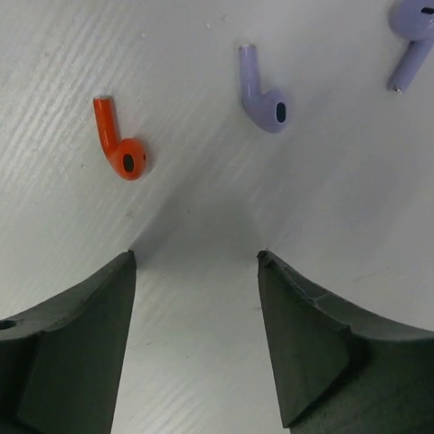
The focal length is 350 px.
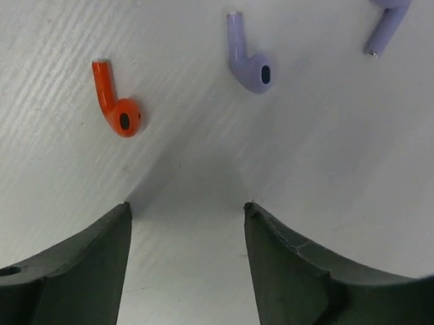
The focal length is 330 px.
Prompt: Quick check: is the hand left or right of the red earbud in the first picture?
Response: right

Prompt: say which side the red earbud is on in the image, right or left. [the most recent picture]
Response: left

